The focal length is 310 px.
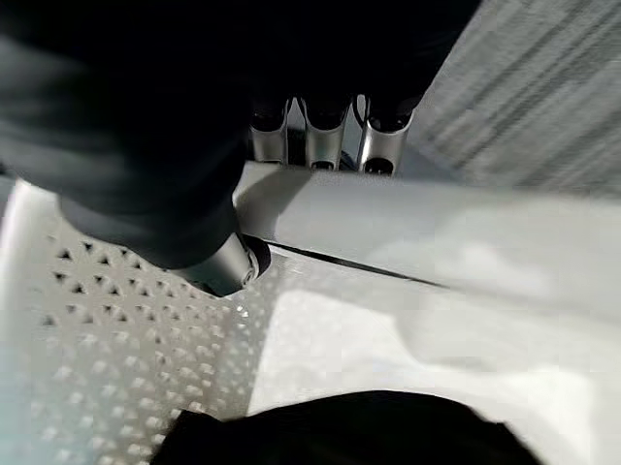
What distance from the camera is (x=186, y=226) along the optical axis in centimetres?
6.2

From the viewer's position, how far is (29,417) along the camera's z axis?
129 mm

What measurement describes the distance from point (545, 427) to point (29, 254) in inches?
9.18

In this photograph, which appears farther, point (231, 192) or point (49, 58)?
point (231, 192)

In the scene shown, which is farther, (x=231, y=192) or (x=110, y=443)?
(x=110, y=443)

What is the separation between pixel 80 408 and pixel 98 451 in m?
0.029

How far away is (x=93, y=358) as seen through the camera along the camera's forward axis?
14.2cm

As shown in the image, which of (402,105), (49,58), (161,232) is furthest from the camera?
(402,105)

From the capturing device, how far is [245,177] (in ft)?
0.314

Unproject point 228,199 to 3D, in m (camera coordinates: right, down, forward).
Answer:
(-0.015, -0.011, 0.070)

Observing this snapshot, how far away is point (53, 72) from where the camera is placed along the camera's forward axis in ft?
0.115

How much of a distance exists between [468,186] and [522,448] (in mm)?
149

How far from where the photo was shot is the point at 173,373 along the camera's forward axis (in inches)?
7.16

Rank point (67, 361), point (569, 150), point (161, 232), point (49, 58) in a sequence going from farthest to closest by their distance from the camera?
1. point (569, 150)
2. point (67, 361)
3. point (161, 232)
4. point (49, 58)

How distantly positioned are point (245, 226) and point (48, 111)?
5.9cm

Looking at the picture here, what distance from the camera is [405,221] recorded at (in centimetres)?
7.3

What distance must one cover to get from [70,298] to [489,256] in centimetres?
15.0

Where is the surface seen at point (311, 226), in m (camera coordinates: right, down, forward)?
(0.004, -0.006, 0.084)

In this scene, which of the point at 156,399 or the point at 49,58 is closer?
the point at 49,58

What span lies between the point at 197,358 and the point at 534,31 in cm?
83.3

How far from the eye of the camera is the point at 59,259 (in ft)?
0.398

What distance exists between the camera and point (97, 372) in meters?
0.145

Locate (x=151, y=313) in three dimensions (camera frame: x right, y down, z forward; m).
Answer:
(-0.076, 0.035, 0.163)
